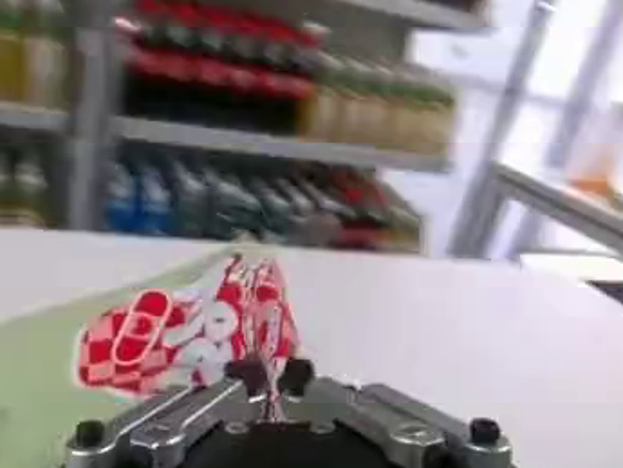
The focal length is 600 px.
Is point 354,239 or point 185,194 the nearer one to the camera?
point 185,194

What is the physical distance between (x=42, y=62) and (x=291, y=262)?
779 mm

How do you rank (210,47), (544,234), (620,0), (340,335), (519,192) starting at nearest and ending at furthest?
(340,335) → (210,47) → (519,192) → (620,0) → (544,234)

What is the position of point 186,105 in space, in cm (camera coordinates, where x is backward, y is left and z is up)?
(-125.9, 27.0, 27.7)

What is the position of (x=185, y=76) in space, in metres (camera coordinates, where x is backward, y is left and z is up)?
(-1.210, 0.264, 0.326)

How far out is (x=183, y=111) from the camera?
4.132 ft

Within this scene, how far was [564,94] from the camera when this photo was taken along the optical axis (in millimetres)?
2589

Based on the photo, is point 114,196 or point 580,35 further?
point 580,35

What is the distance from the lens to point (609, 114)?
147.4 cm

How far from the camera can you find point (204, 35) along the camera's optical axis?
1.219 meters

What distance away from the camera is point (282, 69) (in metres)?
1.321

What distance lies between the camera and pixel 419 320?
0.536 m

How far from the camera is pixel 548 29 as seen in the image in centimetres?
241.9

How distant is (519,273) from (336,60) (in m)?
0.828

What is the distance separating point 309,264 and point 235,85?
0.786 metres

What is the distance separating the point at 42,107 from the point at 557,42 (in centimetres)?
207.9

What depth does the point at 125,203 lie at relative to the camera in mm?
1240

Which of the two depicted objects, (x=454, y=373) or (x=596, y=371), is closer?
(x=454, y=373)

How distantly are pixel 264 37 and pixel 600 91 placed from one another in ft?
6.041

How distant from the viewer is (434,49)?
2173mm

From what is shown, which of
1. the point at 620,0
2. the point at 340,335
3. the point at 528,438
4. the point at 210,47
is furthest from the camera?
the point at 620,0

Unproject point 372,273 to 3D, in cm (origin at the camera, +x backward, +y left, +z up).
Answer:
(-60.6, -5.8, -3.9)

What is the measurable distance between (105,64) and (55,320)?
0.778 meters
